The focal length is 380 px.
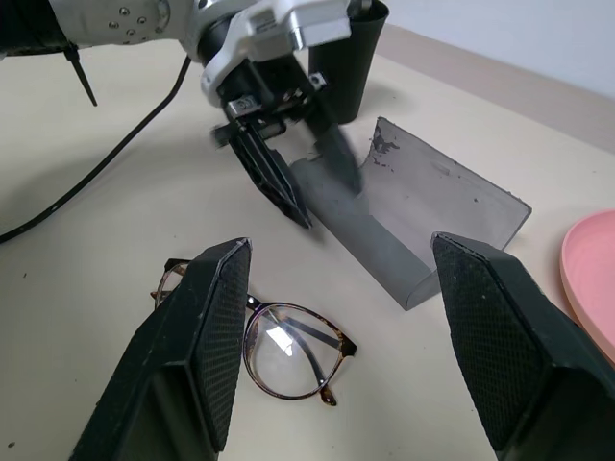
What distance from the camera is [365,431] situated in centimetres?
17.4

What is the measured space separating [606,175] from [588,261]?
0.537 feet

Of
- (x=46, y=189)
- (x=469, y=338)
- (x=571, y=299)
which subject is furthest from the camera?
(x=46, y=189)

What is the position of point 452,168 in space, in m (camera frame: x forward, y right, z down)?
(0.288, 0.115, -0.046)

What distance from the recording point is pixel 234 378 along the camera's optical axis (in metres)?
0.081

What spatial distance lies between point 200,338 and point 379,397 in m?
0.152

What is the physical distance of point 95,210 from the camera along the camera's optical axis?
0.286 metres

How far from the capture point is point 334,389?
0.190 metres

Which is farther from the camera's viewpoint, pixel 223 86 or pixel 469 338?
pixel 223 86

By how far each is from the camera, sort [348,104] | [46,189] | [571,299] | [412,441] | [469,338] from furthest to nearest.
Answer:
1. [348,104]
2. [46,189]
3. [571,299]
4. [412,441]
5. [469,338]

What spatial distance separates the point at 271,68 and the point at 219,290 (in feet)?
0.632

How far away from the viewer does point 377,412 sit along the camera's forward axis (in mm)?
182

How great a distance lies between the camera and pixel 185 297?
0.227ft

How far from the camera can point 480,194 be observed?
0.898 feet

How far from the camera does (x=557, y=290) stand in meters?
0.245

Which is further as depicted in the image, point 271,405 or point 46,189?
point 46,189

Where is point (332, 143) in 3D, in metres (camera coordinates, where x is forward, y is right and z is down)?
(0.275, 0.023, -0.061)

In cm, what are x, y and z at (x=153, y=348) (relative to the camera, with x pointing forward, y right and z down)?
(6.1, -2.4, 1.9)

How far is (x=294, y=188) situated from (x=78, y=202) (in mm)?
179

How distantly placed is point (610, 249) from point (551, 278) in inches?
2.33

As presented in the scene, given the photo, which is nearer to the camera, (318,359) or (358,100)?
(318,359)

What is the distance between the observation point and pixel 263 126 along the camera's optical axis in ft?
0.798

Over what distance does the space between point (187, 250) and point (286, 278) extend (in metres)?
0.072
